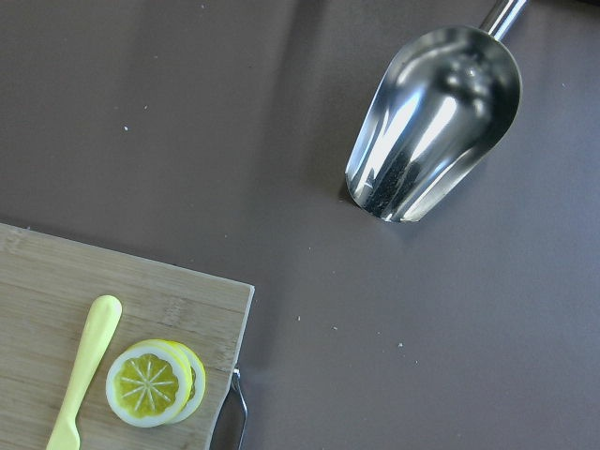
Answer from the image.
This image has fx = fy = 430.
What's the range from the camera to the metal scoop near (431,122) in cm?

33

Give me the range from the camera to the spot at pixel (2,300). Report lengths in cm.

33

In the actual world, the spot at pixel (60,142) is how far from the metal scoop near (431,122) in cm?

30

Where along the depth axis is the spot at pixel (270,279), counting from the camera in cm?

34

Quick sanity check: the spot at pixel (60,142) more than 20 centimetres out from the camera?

yes

